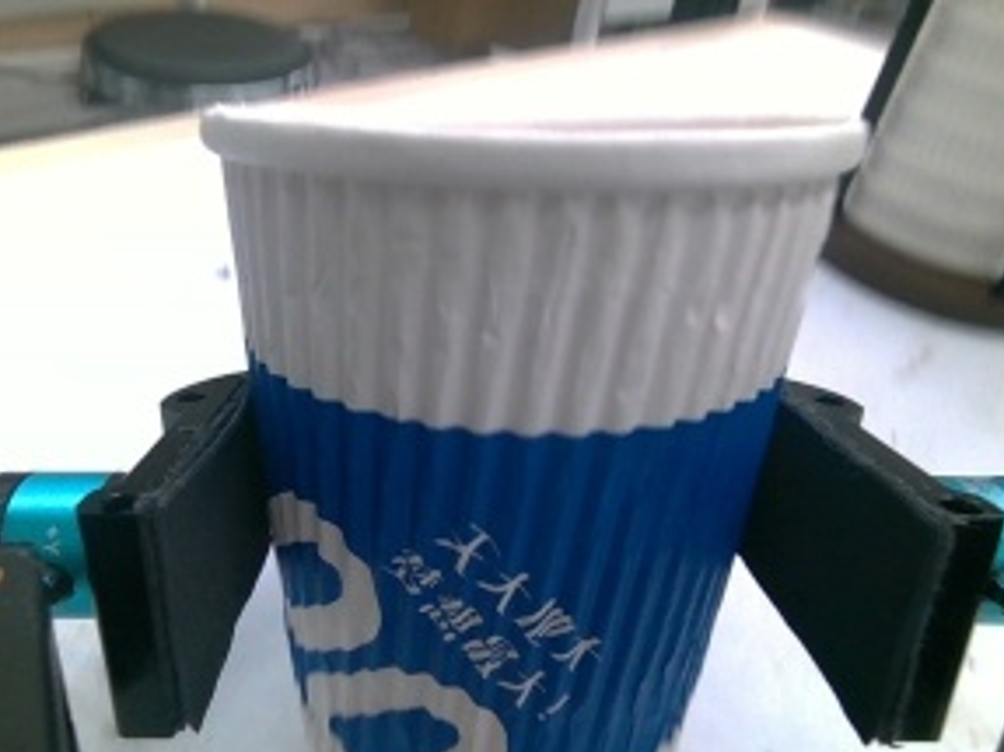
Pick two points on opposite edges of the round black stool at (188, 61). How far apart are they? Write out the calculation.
Physical size ≈ 29.5 cm
Edge pixels: (82, 61), (309, 61)
Size in pixels = 309 - 82 = 227 px
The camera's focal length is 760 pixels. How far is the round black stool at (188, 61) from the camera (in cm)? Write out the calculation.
Distance from the camera = focal length · physical size / size in pixels = 760 · 29.5 / 227 = 98.8 cm
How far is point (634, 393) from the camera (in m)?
0.065
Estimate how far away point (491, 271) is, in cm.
6.0
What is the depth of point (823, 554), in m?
0.081
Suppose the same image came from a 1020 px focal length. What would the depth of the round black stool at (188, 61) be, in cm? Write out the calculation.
Distance from the camera = focal length · physical size / size in pixels = 1020 · 29.5 / 227 = 132.6 cm
